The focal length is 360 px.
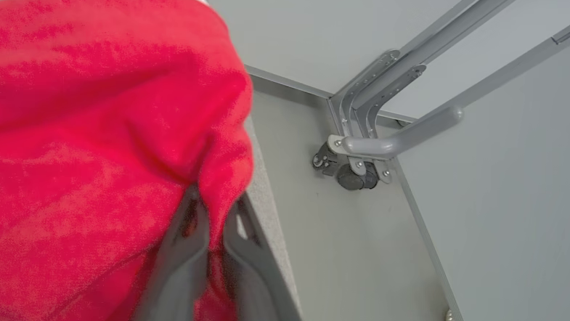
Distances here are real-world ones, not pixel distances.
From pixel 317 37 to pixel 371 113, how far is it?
24.6 cm

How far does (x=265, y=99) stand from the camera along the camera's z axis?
80.6cm

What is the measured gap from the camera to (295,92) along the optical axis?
88.0 centimetres

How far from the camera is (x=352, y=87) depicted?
839 millimetres

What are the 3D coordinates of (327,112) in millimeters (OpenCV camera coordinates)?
(98, -118, 908)

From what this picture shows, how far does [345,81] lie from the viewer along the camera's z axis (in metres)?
0.840

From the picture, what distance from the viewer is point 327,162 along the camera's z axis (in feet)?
2.649

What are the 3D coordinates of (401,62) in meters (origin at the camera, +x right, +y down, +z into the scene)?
(0.231, -0.201, 0.782)

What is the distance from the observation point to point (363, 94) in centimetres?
84.2

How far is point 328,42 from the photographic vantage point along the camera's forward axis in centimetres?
71.3

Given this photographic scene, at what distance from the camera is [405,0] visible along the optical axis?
0.664 m

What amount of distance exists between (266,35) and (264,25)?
0.084 ft

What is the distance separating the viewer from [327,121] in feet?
2.973

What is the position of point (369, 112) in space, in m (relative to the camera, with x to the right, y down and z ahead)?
(0.187, -0.109, 0.858)
